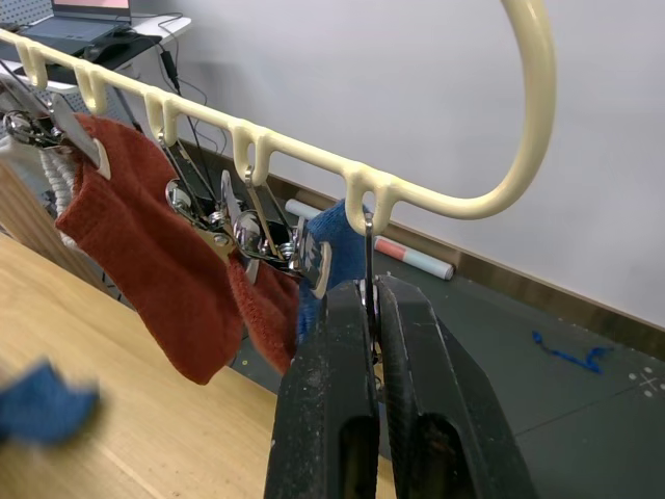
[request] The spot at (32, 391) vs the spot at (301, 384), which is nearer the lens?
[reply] spot at (301, 384)
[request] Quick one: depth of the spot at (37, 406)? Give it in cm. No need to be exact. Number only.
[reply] 34
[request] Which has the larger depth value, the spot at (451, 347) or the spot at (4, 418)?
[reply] spot at (4, 418)
